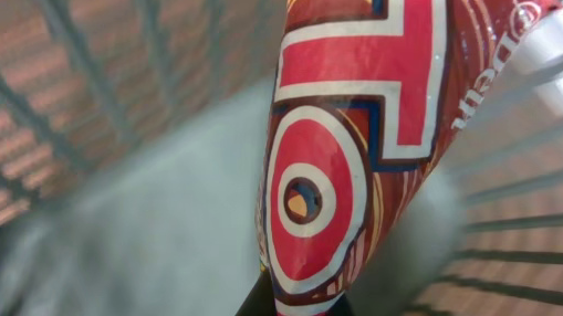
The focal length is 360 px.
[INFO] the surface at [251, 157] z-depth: 31.4 centimetres.
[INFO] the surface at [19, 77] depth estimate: 15.8 centimetres.
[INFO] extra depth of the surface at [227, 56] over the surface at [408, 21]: 18.9 centimetres.
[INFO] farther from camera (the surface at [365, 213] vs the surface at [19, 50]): The surface at [19, 50].
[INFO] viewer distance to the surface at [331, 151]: 6.3 centimetres.
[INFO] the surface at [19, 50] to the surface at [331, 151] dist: 14.7 centimetres.
